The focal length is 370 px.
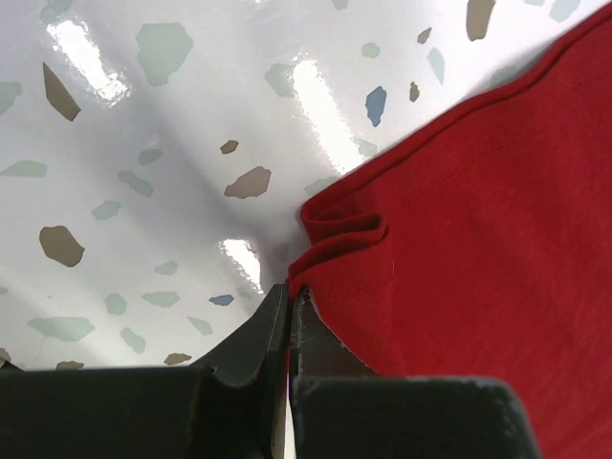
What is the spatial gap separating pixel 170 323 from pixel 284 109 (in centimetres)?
11.2

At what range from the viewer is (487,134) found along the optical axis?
17.2 centimetres

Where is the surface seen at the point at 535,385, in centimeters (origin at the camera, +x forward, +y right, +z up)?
(26.7, 16.2, -11.1)

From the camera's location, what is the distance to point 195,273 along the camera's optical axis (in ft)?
0.556

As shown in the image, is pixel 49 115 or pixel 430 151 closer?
pixel 49 115

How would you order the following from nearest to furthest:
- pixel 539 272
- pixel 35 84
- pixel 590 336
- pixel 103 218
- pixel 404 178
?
pixel 35 84
pixel 103 218
pixel 404 178
pixel 539 272
pixel 590 336

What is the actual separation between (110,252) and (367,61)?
132 millimetres

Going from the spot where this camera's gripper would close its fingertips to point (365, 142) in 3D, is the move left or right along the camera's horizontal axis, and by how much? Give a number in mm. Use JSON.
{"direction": "right", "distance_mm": 32}

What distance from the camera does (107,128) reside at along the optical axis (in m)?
0.136

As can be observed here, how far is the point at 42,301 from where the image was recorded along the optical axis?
157 mm

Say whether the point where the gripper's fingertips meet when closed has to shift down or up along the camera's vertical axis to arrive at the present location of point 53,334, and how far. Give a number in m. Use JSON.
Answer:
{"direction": "down", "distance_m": 0.021}

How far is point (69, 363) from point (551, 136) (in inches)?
9.98

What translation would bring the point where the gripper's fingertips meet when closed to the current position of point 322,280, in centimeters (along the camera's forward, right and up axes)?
(0.6, 1.2, 0.5)

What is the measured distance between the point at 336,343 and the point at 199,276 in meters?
0.101

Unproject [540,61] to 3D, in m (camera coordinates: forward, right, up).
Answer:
(0.166, 0.103, 0.077)

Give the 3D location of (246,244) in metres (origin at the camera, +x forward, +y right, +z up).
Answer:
(0.170, -0.030, -0.005)

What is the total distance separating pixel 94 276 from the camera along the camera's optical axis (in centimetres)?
15.8

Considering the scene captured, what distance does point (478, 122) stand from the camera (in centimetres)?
16.9

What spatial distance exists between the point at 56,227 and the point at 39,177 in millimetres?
20

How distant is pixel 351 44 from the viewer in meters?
0.144

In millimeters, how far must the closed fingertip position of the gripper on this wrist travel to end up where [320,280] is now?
14

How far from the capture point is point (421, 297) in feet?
0.660

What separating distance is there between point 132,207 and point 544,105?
0.188 metres

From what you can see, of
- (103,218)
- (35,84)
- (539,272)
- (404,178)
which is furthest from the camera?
(539,272)

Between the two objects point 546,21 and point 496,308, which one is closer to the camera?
point 546,21

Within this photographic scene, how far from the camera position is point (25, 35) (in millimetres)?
119

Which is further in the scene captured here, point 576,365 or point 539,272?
point 576,365
